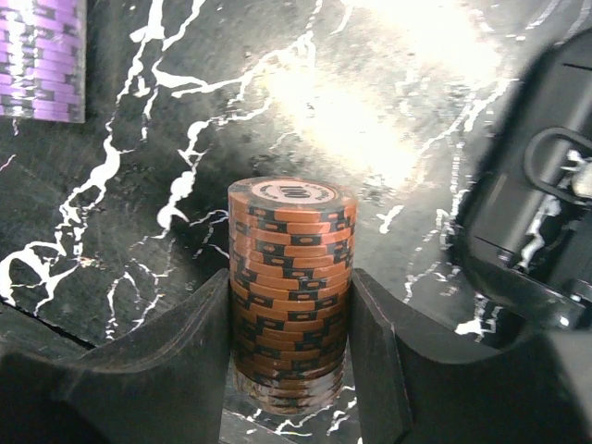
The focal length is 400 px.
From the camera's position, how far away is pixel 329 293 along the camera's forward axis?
0.385 ft

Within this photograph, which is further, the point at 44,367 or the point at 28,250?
the point at 28,250

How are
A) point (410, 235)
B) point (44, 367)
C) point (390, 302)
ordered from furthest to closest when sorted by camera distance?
point (410, 235)
point (390, 302)
point (44, 367)

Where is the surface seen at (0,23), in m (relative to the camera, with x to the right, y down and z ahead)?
(-0.095, -0.064, 0.128)

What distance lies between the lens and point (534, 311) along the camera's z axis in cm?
18.1

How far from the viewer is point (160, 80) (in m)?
0.17

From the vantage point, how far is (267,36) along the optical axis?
177 mm

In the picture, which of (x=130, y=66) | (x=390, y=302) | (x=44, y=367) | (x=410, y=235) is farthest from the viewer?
(x=410, y=235)

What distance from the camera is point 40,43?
0.13 m

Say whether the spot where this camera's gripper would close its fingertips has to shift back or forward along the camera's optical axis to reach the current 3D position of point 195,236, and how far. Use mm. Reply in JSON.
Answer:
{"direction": "forward", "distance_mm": 41}

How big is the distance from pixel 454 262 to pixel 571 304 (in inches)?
2.16

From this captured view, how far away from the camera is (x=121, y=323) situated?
194 mm

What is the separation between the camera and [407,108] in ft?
0.63

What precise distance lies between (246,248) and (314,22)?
0.385ft

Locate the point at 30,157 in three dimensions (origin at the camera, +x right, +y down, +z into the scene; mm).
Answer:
(-116, -28, 174)

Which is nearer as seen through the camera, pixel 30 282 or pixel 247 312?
pixel 247 312

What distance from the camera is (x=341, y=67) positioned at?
0.18 meters

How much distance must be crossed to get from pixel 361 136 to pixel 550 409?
0.544ft

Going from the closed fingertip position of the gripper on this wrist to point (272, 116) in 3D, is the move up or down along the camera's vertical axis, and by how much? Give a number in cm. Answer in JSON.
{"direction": "up", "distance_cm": 6.9}

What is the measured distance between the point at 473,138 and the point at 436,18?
59 mm

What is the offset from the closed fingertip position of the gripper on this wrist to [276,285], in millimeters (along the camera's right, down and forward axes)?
(-4, -3, -36)

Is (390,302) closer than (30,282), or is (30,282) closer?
(390,302)

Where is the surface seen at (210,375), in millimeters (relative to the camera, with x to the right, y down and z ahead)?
(-22, 39, 102)

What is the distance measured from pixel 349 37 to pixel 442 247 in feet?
0.37

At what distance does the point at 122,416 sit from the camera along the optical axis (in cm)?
5.4

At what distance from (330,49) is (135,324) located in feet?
0.52

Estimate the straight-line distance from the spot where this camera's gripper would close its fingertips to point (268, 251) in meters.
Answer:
0.04
